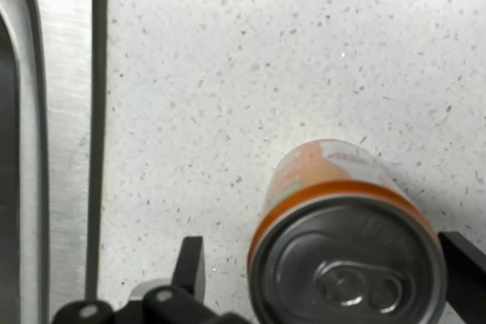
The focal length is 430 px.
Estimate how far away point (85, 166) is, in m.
0.23
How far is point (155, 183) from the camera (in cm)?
23.2
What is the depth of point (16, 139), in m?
0.24
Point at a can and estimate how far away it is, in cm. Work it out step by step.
Position in the image: (347, 264)
Edge pixels: (250, 246), (436, 236)
Size in pixels = √((436 - 250)² + (246 - 236)²) = 186 px
Actual size ≈ 5.0 cm
Depth = focal length × actual size / size in pixels = 430 × 5.0 / 186 = 11.6 cm
